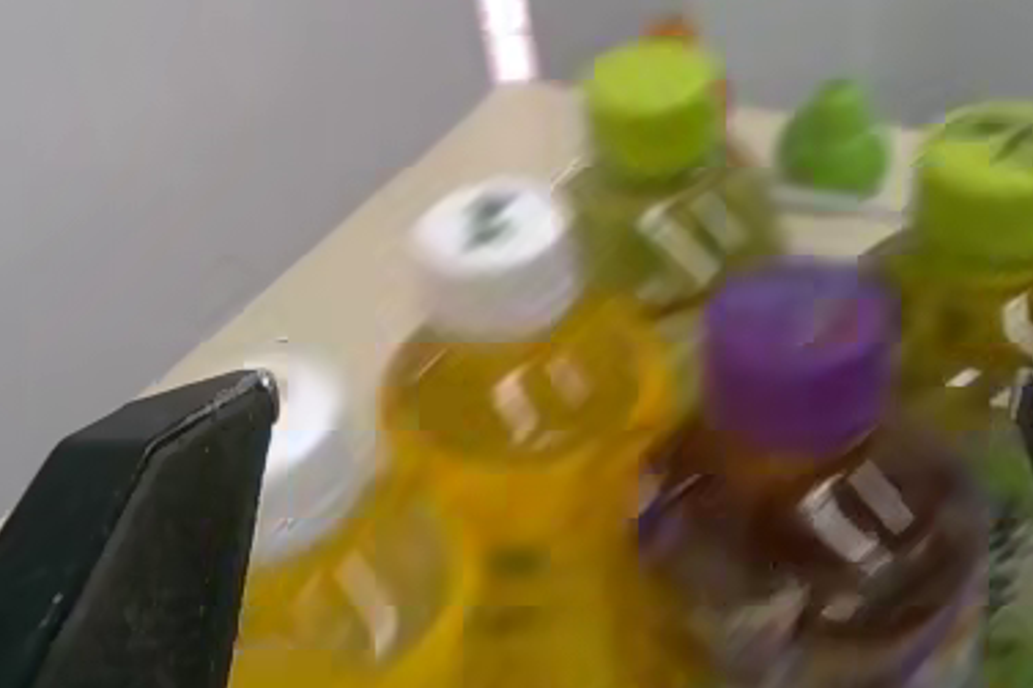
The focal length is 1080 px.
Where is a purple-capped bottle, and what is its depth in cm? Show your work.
Pixel: (815, 544)
Opposite edges: (666, 587), (983, 607)
Size in the image = √((983 - 666)² + (607 - 587)²) = 318 px
True size ≈ 5.4 cm
Depth = focal length · true size / size in the image = 1080 · 5.4 / 318 = 18.3 cm
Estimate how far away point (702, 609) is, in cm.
17.4
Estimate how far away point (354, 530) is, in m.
0.18
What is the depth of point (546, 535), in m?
0.21
